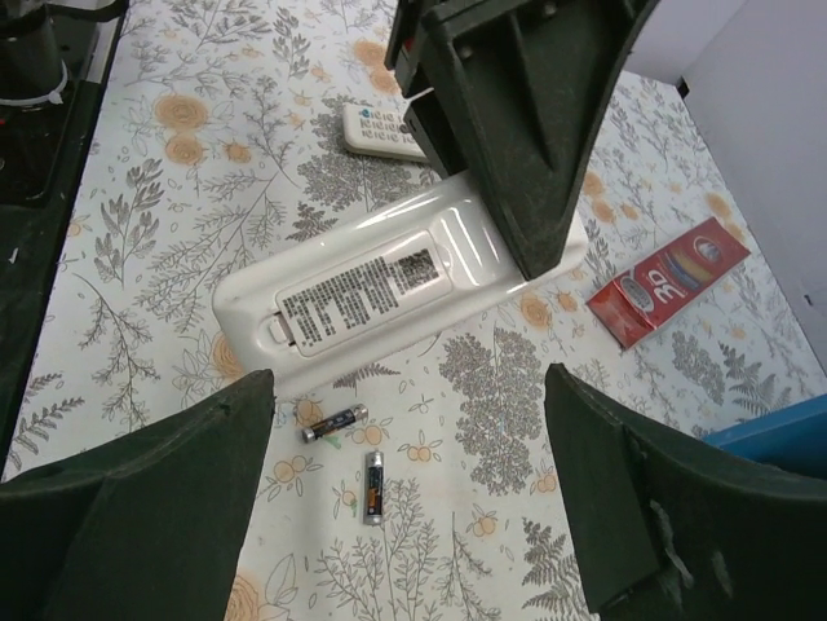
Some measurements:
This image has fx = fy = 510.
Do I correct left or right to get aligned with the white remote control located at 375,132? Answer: left
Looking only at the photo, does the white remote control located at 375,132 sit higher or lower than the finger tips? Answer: higher
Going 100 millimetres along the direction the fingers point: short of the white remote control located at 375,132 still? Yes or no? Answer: yes
